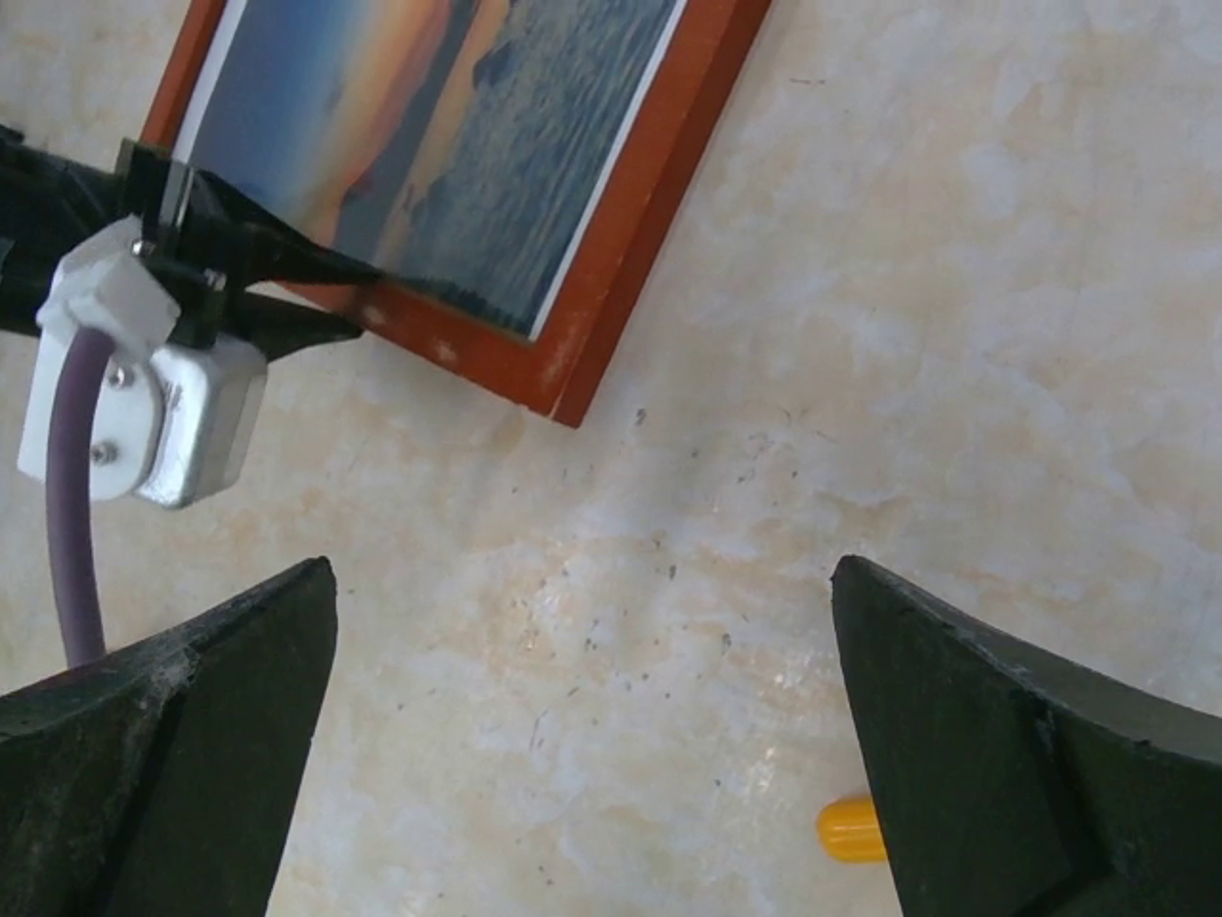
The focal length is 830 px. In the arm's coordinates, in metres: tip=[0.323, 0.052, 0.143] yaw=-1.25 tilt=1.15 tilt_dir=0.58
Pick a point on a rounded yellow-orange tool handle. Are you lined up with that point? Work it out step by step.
Rounded yellow-orange tool handle: at (850, 826)
Where the gripper would land if lowered straight down: (787, 606)
Offset right in the image ~ 0.018 m
Offset up in the image ~ -0.062 m
Image right, in the arm's axes = (cos(yaw), sin(yaw)) = (cos(-1.25), sin(-1.25)) = (0.315, -0.949)
Image up, in the arm's axes = (-sin(yaw), cos(yaw)) = (0.949, 0.315)
Move = offset right * image right + offset up * image up = 0.018 * (0.315, -0.949) + (-0.062) * (0.949, 0.315) = (-0.053, -0.037) m
New position = tip + move = (0.323, 0.052) + (-0.053, -0.037) = (0.270, 0.015) m
Distance to move = sqrt((-0.053)**2 + (-0.037)**2) = 0.065 m
Lined up (within 0.02 m)? 0.065 >= 0.02, so no
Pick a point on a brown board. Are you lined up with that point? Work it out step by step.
Brown board: at (466, 134)
Where the gripper would land if lowered straight down: (787, 606)
Offset right in the image ~ -0.123 m
Offset up in the image ~ 0.194 m
Image right, in the arm's axes = (cos(yaw), sin(yaw)) = (cos(-1.25), sin(-1.25)) = (0.315, -0.949)
Image up, in the arm's axes = (-sin(yaw), cos(yaw)) = (0.949, 0.315)
Move = offset right * image right + offset up * image up = -0.123 * (0.315, -0.949) + 0.194 * (0.949, 0.315) = (0.145, 0.178) m
New position = tip + move = (0.323, 0.052) + (0.145, 0.178) = (0.468, 0.230) m
Distance to move = sqrt(0.145**2 + 0.178**2) = 0.230 m
Lined up (within 0.02 m)? 0.230 >= 0.02, so no
